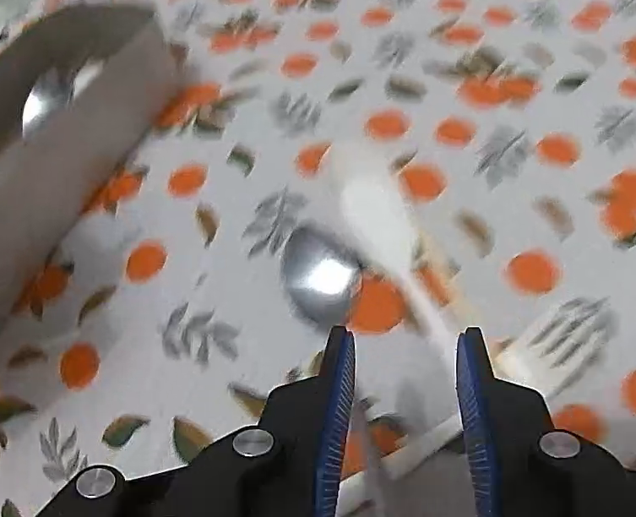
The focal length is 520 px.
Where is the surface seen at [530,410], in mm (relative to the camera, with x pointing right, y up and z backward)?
(38, -29, -87)

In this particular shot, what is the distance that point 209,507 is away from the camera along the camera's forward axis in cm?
6.7

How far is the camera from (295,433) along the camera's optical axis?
86mm

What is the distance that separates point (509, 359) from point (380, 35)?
222mm

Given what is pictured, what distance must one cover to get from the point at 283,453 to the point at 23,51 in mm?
340

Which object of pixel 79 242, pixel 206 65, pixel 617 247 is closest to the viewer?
pixel 617 247

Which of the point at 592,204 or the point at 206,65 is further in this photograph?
the point at 206,65

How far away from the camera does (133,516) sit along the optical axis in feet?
0.232

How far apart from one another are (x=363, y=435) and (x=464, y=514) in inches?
1.72

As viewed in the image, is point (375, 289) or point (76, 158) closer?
point (375, 289)

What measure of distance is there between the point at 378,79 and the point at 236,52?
10.1 centimetres

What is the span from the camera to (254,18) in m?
0.340

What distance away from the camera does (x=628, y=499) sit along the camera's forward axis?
0.059 metres

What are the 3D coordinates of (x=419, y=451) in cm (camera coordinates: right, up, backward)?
(3.3, -6.7, -16.9)

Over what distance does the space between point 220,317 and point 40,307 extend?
9.8 centimetres

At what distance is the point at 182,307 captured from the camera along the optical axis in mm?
217

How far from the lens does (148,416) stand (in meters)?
0.192

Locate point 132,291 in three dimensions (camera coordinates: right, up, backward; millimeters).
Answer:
(-85, -16, -226)

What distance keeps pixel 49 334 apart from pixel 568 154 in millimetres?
263

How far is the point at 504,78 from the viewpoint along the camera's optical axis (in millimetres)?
266

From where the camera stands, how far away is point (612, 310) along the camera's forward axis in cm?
18.2

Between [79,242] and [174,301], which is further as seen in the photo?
[79,242]

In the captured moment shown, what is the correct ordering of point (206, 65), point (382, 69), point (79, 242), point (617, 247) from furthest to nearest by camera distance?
point (206, 65) → point (382, 69) → point (79, 242) → point (617, 247)
